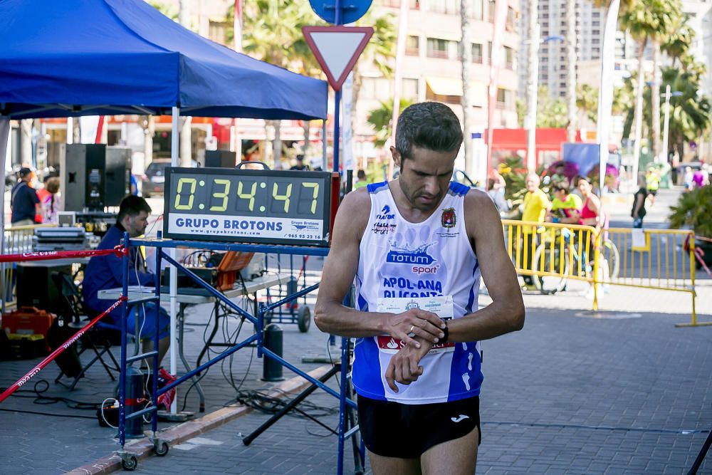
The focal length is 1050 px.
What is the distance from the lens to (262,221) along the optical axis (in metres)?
6.52

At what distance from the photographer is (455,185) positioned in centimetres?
352

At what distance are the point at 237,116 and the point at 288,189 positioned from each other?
5238mm

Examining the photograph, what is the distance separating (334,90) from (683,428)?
12.3 ft

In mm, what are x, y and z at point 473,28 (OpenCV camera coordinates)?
(8368, -14955, 75312)

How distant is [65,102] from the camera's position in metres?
7.93

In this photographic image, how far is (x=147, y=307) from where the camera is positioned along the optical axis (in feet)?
26.1

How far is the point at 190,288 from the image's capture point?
7.79m

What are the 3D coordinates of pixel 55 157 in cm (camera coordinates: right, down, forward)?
(-1610, -432, 5656)

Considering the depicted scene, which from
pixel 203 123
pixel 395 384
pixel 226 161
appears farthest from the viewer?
pixel 203 123

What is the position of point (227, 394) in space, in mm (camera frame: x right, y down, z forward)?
(-1052, 1289, 8633)

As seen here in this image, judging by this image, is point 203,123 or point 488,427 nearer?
point 488,427

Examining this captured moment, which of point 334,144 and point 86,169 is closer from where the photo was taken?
point 334,144

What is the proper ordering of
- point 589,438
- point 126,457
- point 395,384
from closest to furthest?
1. point 395,384
2. point 126,457
3. point 589,438

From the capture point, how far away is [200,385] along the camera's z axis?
900 centimetres

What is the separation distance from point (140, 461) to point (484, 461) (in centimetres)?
219

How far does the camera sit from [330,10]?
862 cm

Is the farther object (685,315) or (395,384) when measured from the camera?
(685,315)

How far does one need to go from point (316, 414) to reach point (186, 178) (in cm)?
233

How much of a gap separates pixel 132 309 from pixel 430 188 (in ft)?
17.3

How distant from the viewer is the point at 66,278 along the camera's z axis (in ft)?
28.0

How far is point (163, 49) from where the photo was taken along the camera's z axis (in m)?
7.83

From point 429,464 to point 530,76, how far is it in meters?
30.6
